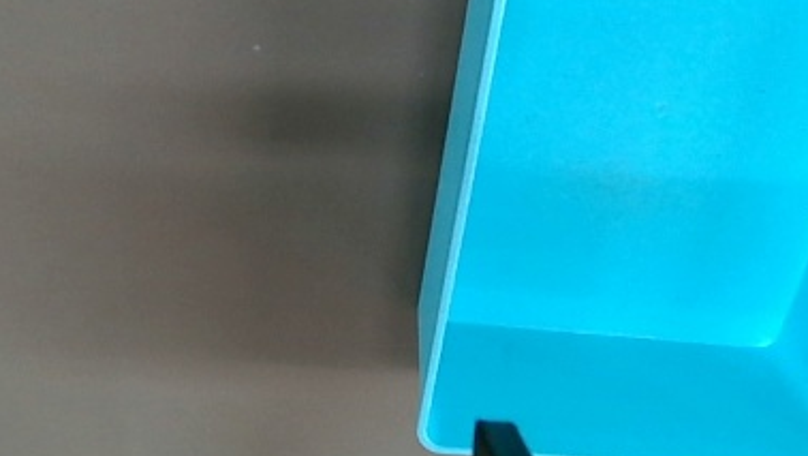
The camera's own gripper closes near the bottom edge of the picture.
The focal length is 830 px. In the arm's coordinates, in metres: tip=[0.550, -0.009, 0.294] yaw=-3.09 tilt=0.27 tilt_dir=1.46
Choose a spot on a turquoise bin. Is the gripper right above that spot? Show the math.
Turquoise bin: pixel (697, 266)
Spot straight below the gripper: (290, 43)
Error right in the picture ≈ 0.236 m
Error up in the picture ≈ -0.132 m
Picture right, in the arm's axes = (cos(yaw), sin(yaw)) = (cos(-3.09), sin(-3.09)) = (-0.999, -0.052)
Picture up, in the arm's axes = (-sin(yaw), cos(yaw)) = (0.052, -0.999)
Move = error right * picture right + error up * picture up = 0.236 * (-0.999, -0.052) + (-0.132) * (0.052, -0.999) = (-0.243, 0.120) m
Goal = tip + move = (0.550, -0.009) + (-0.243, 0.120) = (0.307, 0.111) m
Distance to move = sqrt((-0.243)^2 + 0.120^2) = 0.271 m
Lined up (within 0.02 m)? 0.271 >= 0.02, so no
